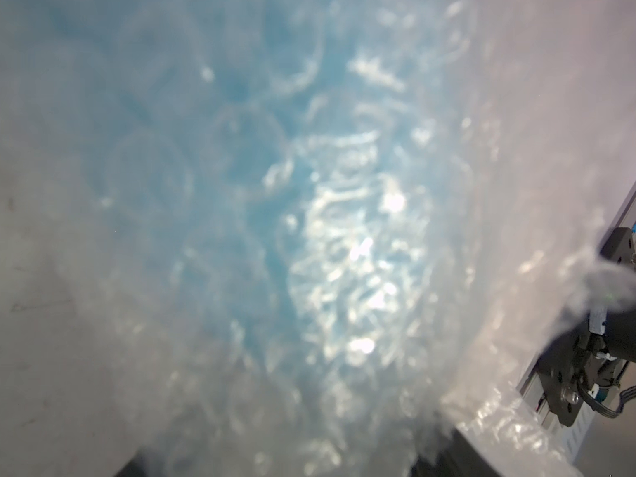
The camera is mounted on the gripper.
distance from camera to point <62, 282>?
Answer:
~0.082 m
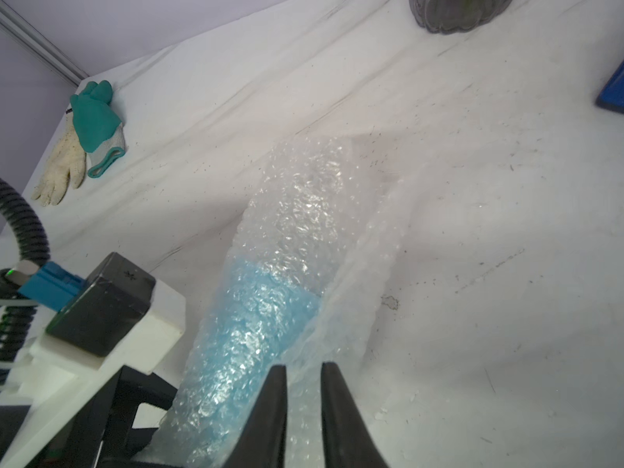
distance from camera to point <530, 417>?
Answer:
~0.162 m
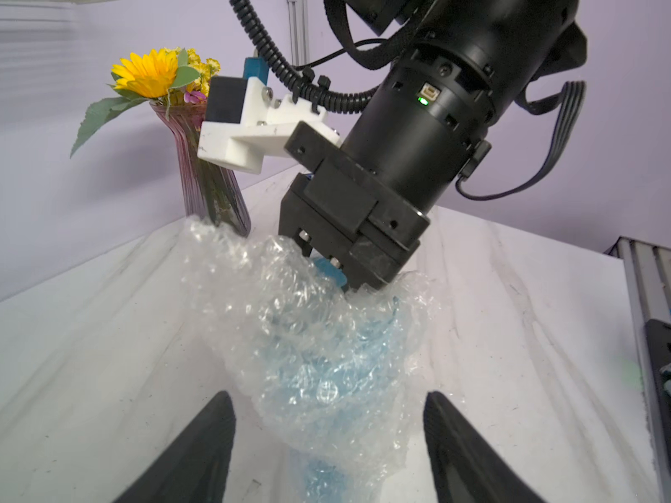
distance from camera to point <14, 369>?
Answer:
~0.313 m
